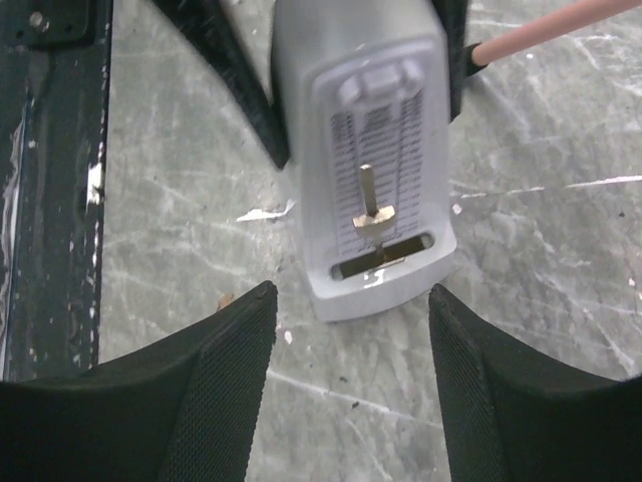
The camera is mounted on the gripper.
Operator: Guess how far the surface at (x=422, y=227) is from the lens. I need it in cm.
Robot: 21 centimetres.
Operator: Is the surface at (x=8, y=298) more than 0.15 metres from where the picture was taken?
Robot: Yes.
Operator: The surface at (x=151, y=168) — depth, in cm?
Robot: 34 centimetres.
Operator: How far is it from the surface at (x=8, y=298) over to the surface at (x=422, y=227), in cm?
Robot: 30 centimetres.
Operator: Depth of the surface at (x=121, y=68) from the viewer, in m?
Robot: 0.36 metres.
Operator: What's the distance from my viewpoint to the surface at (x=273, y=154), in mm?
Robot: 140 millimetres.
